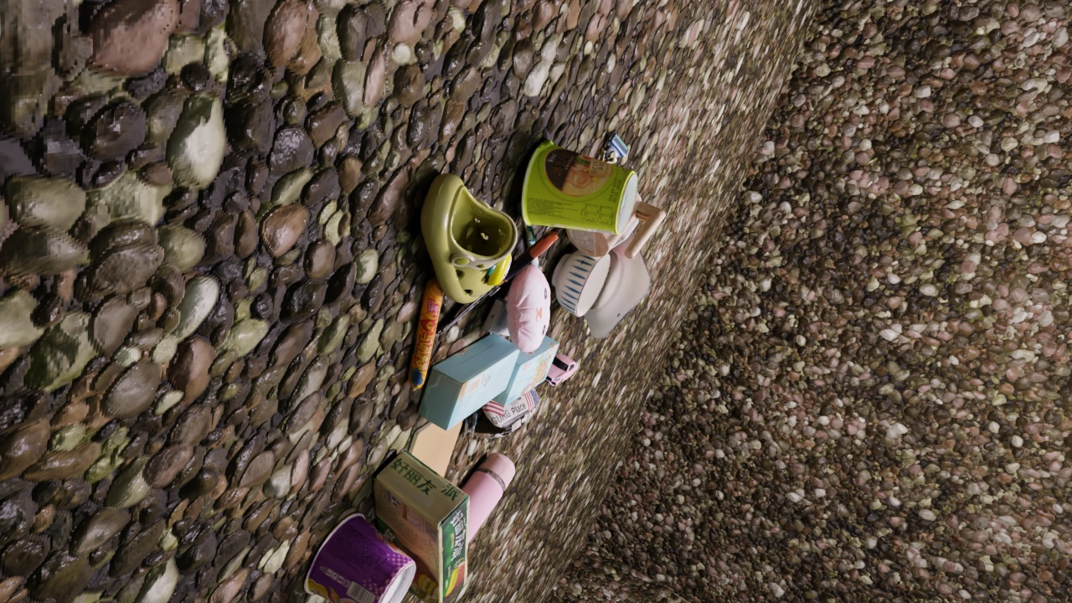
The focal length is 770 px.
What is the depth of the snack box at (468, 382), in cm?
104.6
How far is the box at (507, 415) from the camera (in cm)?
126.4
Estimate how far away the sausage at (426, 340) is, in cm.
88.0
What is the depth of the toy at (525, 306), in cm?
108.3
